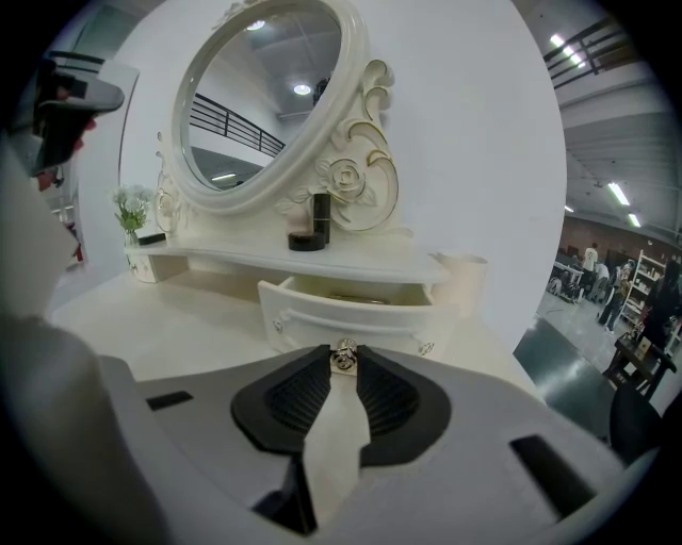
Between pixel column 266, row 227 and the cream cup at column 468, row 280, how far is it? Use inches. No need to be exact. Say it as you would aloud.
thirteen inches

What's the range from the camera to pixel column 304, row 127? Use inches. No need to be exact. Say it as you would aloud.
eight inches

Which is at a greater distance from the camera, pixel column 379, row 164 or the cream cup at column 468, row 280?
pixel column 379, row 164

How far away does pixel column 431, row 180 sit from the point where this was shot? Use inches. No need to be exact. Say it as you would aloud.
nine inches

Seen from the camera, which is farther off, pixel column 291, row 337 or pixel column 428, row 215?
pixel column 428, row 215

